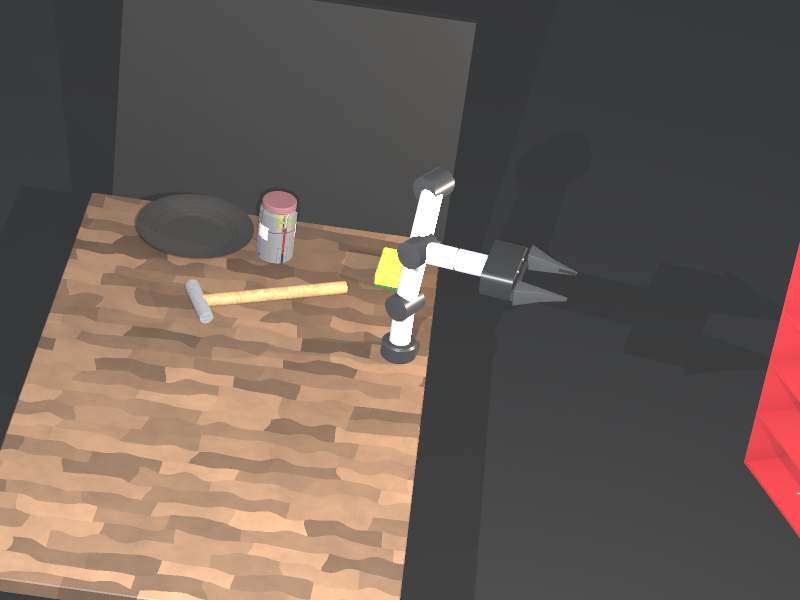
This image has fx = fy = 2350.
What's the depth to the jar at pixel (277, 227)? 15.1ft
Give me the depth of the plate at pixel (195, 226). 15.5ft
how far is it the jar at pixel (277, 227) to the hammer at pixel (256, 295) 0.5ft
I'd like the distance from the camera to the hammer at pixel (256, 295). 14.8ft
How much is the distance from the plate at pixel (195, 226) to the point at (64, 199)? 6.0ft
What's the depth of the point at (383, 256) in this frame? 15.3ft
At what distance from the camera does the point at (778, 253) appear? 21.9ft
